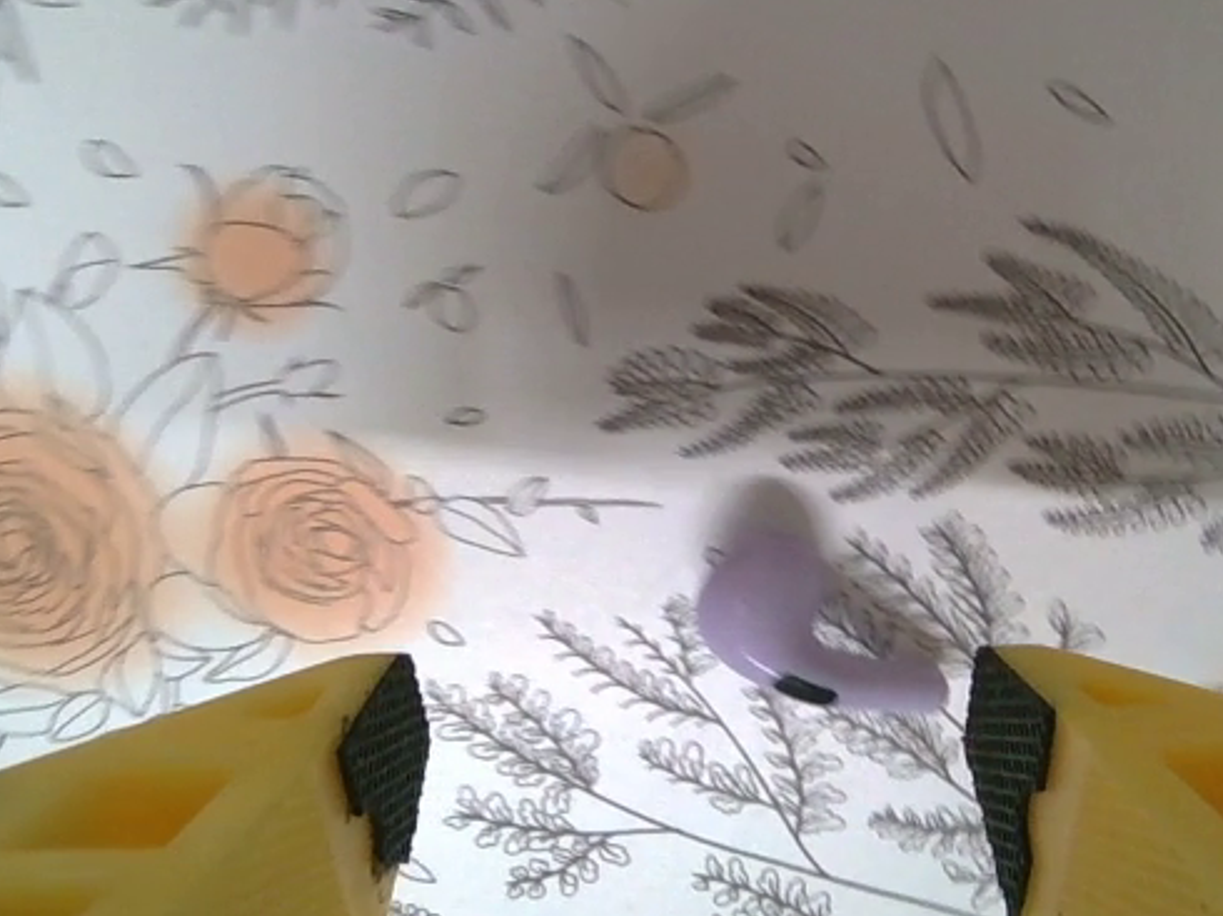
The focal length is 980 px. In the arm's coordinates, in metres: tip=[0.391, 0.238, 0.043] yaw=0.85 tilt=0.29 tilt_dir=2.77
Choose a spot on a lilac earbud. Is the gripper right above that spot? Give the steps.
Lilac earbud: pixel (764, 592)
Spot straight below the gripper: (717, 575)
Offset right in the picture ~ 0.006 m
Offset up in the picture ~ -0.001 m
Picture right, in the arm's axes = (cos(yaw), sin(yaw)) = (cos(0.85), sin(0.85)) = (0.660, 0.751)
Picture up, in the arm's axes = (-sin(yaw), cos(yaw)) = (-0.751, 0.660)
Move = offset right * picture right + offset up * picture up = 0.006 * (0.660, 0.751) + (-0.001) * (-0.751, 0.660) = (0.005, 0.004) m
Goal = tip + move = (0.391, 0.238) + (0.005, 0.004) = (0.396, 0.242) m
Distance to move = sqrt(0.005**2 + 0.004**2) = 0.006 m
Lined up (within 0.02 m)? 0.006 < 0.02, so yes
